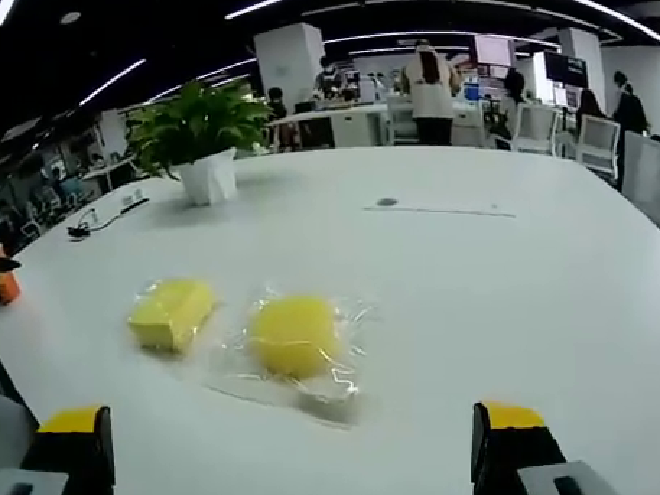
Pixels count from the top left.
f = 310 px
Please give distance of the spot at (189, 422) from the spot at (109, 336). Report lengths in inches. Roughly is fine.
It's about 8 inches.
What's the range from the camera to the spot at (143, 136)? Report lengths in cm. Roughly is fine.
Depth: 61 centimeters.
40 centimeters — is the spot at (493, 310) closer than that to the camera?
Yep.
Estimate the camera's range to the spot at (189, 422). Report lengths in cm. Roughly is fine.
The depth is 21 centimeters.
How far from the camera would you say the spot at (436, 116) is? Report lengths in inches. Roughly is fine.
That's 92 inches.
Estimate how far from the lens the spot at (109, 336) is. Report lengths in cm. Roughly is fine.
About 32 centimeters from the camera.
